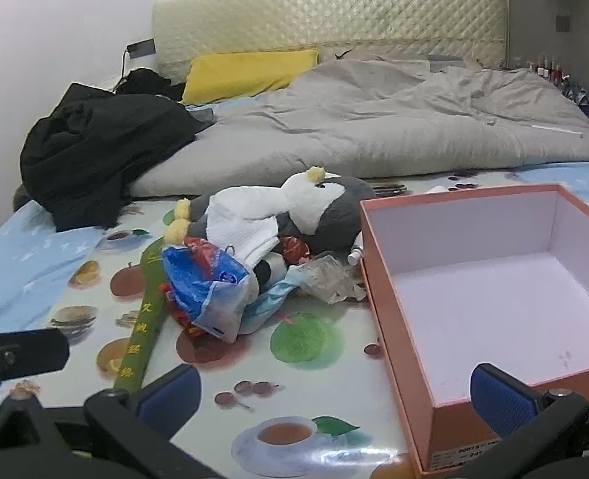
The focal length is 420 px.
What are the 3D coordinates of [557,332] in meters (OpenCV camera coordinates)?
(0.316, 0.110, 0.430)

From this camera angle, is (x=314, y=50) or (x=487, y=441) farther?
(x=314, y=50)

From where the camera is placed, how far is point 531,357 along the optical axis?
1.340ft

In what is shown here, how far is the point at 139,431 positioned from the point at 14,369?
0.11 m

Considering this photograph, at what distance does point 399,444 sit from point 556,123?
3.577ft

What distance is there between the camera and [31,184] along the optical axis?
86.2 cm

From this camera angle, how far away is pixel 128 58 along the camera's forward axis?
2.10m

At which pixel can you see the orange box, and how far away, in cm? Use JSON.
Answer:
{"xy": [529, 302], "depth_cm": 48.7}

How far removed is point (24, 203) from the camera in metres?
1.12

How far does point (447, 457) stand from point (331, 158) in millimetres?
649

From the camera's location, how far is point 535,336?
434 mm

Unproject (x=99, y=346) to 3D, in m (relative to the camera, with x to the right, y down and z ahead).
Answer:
(-0.273, 0.142, 0.529)

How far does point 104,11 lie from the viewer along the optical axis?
6.409 ft

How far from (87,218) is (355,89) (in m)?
0.86

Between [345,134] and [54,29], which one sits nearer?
[345,134]

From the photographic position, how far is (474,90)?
3.909 feet

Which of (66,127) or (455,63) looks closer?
(66,127)

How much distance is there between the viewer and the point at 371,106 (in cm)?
108.7
